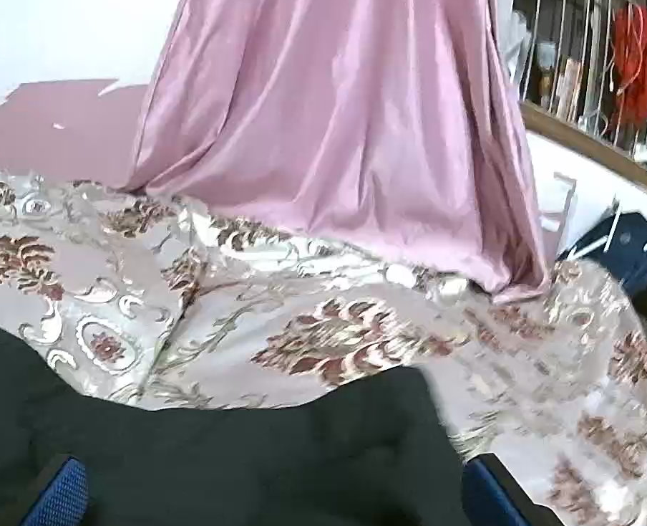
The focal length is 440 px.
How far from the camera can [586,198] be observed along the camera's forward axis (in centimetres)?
122.4

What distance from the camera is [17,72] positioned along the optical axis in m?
1.06

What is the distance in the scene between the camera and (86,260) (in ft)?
1.64

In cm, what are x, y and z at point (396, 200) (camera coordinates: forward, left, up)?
(109.7, -18.5, 15.9)

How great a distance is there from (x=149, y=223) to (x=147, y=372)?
0.42 m

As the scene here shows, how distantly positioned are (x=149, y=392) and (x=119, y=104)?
1.01m

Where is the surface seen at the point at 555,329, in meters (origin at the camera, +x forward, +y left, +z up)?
(0.877, -0.517, -0.126)

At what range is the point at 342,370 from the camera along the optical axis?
352mm

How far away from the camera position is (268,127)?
3.526ft

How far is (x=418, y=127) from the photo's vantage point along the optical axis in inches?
40.54

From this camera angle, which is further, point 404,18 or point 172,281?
point 404,18

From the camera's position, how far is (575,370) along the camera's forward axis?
0.72m

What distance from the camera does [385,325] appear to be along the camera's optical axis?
1.406 ft

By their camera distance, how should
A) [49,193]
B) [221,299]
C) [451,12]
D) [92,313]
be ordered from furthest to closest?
1. [451,12]
2. [49,193]
3. [221,299]
4. [92,313]

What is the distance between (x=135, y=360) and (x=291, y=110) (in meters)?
0.83

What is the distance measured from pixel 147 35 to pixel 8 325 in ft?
3.39

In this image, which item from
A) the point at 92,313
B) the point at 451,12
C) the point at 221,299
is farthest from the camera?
the point at 451,12

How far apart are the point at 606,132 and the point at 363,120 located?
86.2 cm

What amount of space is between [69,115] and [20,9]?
46.7 centimetres

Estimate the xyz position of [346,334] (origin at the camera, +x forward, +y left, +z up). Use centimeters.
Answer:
(41.1, -2.1, -6.6)

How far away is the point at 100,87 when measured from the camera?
1.09 metres

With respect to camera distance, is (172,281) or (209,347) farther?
(172,281)
